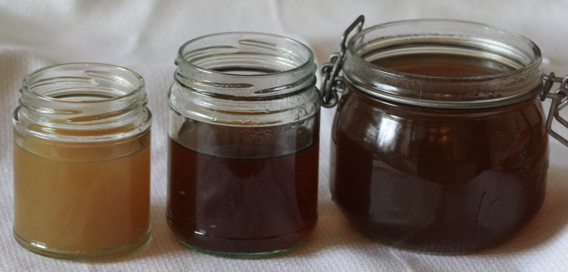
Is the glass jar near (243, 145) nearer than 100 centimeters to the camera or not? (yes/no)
yes
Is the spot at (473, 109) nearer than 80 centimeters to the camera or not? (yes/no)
yes
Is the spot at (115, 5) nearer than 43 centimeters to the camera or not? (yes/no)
no
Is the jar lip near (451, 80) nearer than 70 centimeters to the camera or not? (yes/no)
yes
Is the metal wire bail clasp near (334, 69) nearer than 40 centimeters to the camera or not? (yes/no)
no
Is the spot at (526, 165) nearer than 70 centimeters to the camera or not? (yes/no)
yes
